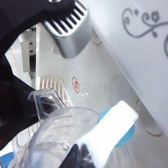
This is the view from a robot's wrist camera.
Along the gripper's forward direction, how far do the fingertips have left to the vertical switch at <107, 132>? Only counting the approach direction, the vertical switch at <107, 132> is forward of the fingertip plane by 0.3 in.
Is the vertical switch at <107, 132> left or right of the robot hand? In the photo, the vertical switch at <107, 132> is found to the right of the gripper.
